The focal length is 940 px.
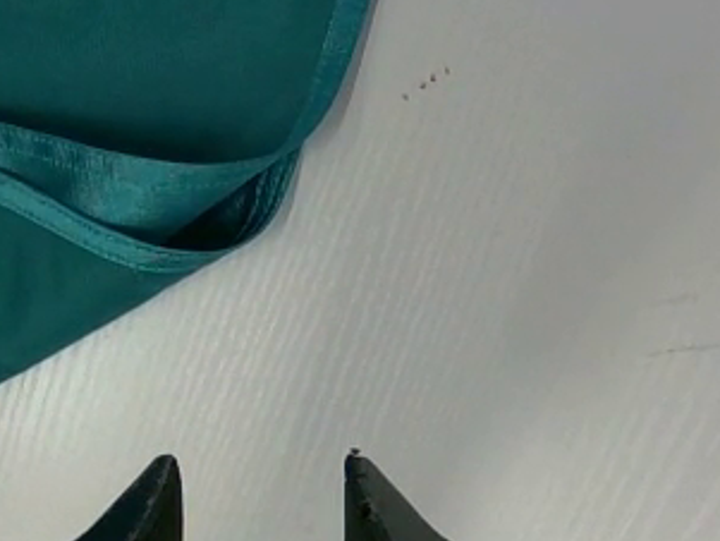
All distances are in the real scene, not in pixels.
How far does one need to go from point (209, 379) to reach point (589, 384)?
4.24 inches

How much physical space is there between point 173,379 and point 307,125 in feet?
0.28

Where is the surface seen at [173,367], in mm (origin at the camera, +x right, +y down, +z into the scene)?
(-56, 29, 274)

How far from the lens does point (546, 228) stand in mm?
253

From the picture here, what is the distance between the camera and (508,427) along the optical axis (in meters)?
0.27

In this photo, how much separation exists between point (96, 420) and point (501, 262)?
0.13 meters

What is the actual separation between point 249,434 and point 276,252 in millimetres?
56

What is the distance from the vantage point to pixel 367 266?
26.1 cm

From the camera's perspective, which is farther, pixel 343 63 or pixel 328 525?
pixel 328 525

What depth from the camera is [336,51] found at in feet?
0.81

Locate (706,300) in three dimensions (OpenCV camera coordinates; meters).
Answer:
(0.090, 0.008, 0.252)

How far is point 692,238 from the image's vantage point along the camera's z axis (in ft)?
0.82

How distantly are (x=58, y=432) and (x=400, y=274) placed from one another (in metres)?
0.12

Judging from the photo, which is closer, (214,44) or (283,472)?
(214,44)

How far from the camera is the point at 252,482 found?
0.28m

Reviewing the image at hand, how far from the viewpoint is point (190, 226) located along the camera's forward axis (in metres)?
0.26

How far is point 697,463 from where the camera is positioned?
261 millimetres

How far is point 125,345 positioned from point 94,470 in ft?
0.14

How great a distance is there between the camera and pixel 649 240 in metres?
0.25

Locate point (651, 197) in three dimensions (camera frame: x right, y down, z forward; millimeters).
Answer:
(74, -18, 249)
